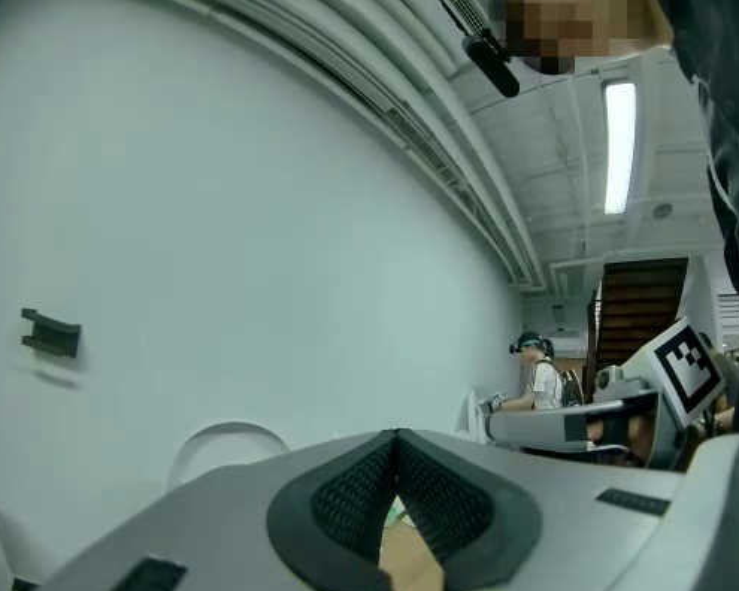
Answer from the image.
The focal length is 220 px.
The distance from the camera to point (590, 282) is 283.4 cm.
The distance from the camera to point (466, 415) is 175.0 cm.
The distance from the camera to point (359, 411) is 99.9 cm.
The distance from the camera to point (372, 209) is 125.3 cm.
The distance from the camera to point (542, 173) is 165.2 cm.
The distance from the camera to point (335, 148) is 112.1 cm.
